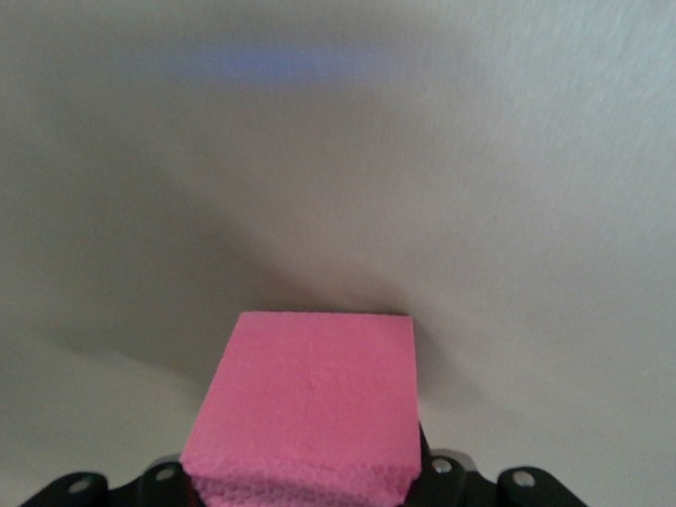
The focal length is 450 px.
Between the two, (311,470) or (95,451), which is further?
(95,451)

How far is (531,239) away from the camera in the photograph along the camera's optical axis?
0.132 m

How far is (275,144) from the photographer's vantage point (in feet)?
0.425

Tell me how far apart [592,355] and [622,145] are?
7.1cm

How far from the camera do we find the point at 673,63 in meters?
0.107

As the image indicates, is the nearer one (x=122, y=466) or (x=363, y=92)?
(x=363, y=92)

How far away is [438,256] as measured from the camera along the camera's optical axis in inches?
5.45

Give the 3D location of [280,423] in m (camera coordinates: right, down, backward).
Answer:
(-0.015, 0.044, -0.115)

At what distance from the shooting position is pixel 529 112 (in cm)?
11.6

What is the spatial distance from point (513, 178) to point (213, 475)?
0.363 feet

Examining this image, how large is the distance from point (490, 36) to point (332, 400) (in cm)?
10.2

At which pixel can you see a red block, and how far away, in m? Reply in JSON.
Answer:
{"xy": [308, 408], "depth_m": 0.118}

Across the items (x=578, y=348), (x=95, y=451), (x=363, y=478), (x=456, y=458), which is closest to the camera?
(x=363, y=478)

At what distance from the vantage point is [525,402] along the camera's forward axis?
16.0 centimetres

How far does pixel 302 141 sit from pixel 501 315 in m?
0.084

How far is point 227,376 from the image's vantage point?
0.422 feet

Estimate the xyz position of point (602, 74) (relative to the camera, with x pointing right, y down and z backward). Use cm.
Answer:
(6.7, -4.5, -11.0)

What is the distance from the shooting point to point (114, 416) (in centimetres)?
19.4
